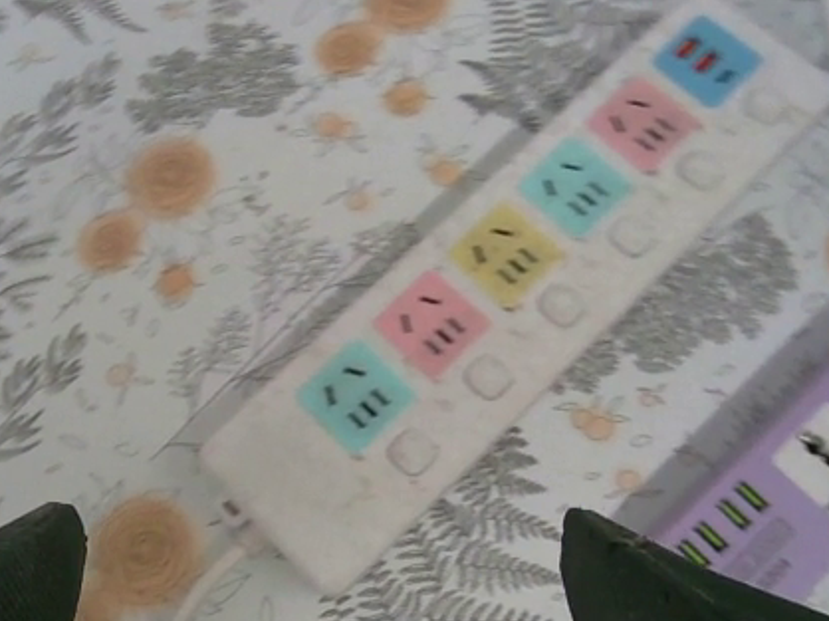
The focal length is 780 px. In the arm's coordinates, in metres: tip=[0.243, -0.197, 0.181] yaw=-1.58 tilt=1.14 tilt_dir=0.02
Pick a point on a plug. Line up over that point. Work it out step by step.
Plug: at (643, 124)
Where the gripper would land: (345, 579)
Error right in the image: about 0.125 m
Error up in the image: about 0.185 m
Image right, in the arm's axes = (cos(yaw), sin(yaw)) = (cos(-1.58), sin(-1.58)) = (-0.009, -1.000)
Image up, in the arm's axes = (-sin(yaw), cos(yaw)) = (1.000, -0.009)
Move = error right * image right + error up * image up = 0.125 * (-0.009, -1.000) + 0.185 * (1.000, -0.009) = (0.184, -0.127) m
New position = tip + move = (0.243, -0.197) + (0.184, -0.127) = (0.427, -0.324) m
Length of the move = sqrt(0.184^2 + (-0.127)^2) = 0.224 m
Lined up before moving (within 0.02 m)? 0.224 >= 0.02, so no
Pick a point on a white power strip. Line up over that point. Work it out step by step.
White power strip: at (435, 362)
Where the gripper would land: (345, 579)
Error right in the image: about 0.036 m
Error up in the image: about 0.082 m
Image right, in the arm's axes = (cos(yaw), sin(yaw)) = (cos(-1.58), sin(-1.58)) = (-0.009, -1.000)
Image up, in the arm's axes = (-sin(yaw), cos(yaw)) = (1.000, -0.009)
Move = error right * image right + error up * image up = 0.036 * (-0.009, -1.000) + 0.082 * (1.000, -0.009) = (0.082, -0.037) m
New position = tip + move = (0.243, -0.197) + (0.082, -0.037) = (0.325, -0.234) m
Length of the move = sqrt(0.082^2 + (-0.037)^2) = 0.090 m
Lined up before moving (within 0.02 m)? 0.090 >= 0.02, so no
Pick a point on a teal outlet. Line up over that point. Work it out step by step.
Teal outlet: at (355, 393)
Where the gripper would land: (345, 579)
Error right in the image: about 0.005 m
Error up in the image: about 0.070 m
Image right, in the arm's axes = (cos(yaw), sin(yaw)) = (cos(-1.58), sin(-1.58)) = (-0.009, -1.000)
Image up, in the arm's axes = (-sin(yaw), cos(yaw)) = (1.000, -0.009)
Move = error right * image right + error up * image up = 0.005 * (-0.009, -1.000) + 0.070 * (1.000, -0.009) = (0.070, -0.006) m
New position = tip + move = (0.243, -0.197) + (0.070, -0.006) = (0.313, -0.203) m
Length of the move = sqrt(0.070^2 + (-0.006)^2) = 0.070 m
Lined up before moving (within 0.02 m)? 0.070 >= 0.02, so no
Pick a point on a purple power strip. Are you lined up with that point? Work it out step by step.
Purple power strip: at (780, 516)
Where the gripper would land: (345, 579)
Error right in the image: about 0.159 m
Error up in the image: about 0.021 m
Image right, in the arm's axes = (cos(yaw), sin(yaw)) = (cos(-1.58), sin(-1.58)) = (-0.009, -1.000)
Image up, in the arm's axes = (-sin(yaw), cos(yaw)) = (1.000, -0.009)
Move = error right * image right + error up * image up = 0.159 * (-0.009, -1.000) + 0.021 * (1.000, -0.009) = (0.020, -0.159) m
New position = tip + move = (0.243, -0.197) + (0.020, -0.159) = (0.263, -0.356) m
Length of the move = sqrt(0.020^2 + (-0.159)^2) = 0.160 m
Lined up (within 0.02 m)? 0.160 >= 0.02, so no
